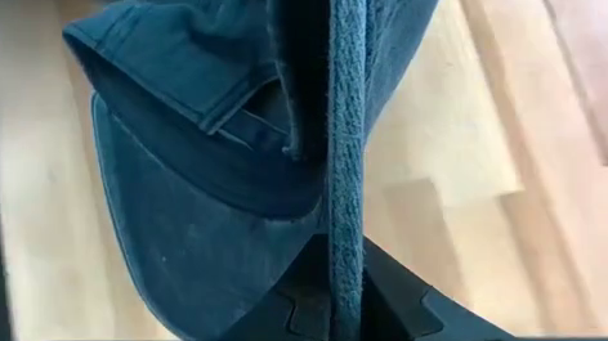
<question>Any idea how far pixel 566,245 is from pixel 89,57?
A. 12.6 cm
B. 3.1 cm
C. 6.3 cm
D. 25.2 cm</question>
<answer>D</answer>
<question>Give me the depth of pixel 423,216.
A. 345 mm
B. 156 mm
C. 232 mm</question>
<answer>C</answer>
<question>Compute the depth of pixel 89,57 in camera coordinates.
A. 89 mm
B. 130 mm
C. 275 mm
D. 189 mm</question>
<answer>D</answer>
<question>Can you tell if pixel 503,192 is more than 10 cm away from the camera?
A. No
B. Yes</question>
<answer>B</answer>
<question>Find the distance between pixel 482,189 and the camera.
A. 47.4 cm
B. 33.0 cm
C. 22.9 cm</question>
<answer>C</answer>
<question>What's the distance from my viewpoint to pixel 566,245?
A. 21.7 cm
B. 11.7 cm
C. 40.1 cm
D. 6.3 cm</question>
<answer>A</answer>
